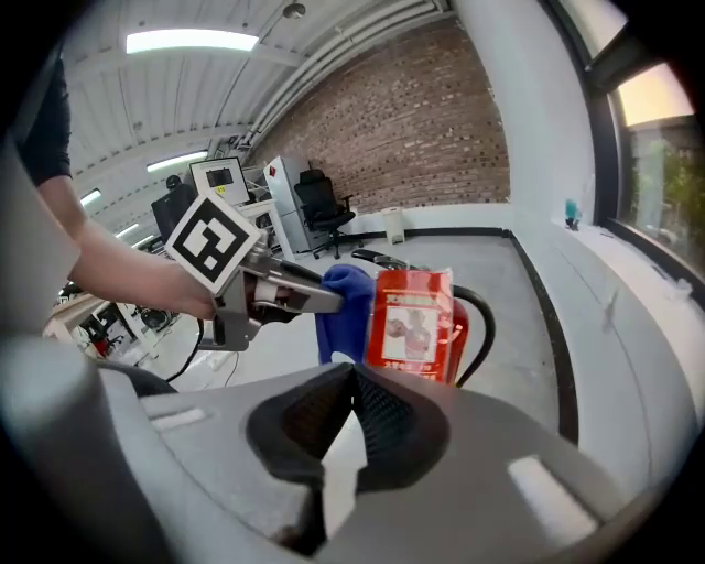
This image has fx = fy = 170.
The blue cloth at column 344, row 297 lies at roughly 191 millimeters from the camera.
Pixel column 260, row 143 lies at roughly 2772 millimeters from the camera.
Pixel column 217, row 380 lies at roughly 653 millimeters from the camera.
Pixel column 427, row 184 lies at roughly 1668 millimeters from the camera.
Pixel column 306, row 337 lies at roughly 833 millimeters from the camera.
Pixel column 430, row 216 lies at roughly 1817 millimeters from the camera.
